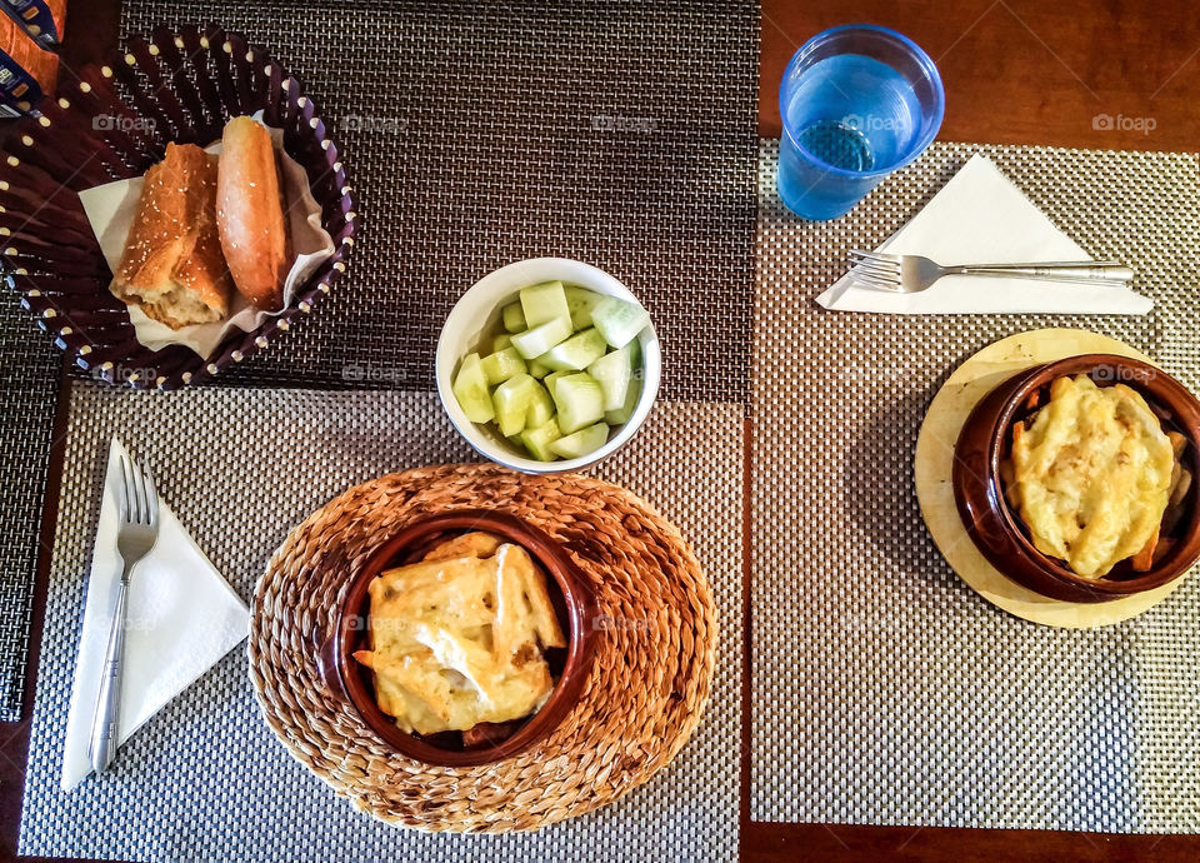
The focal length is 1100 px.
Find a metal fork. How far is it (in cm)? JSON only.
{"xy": [131, 552], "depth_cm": 70.0}
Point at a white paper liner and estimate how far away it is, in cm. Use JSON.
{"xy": [241, 314], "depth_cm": 68.0}
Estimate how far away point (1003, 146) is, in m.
0.757
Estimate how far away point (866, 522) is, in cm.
72.3
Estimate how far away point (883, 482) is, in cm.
72.6
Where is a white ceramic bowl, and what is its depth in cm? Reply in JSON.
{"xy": [488, 320], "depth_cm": 68.3}
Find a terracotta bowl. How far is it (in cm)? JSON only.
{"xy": [559, 659], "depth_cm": 61.1}
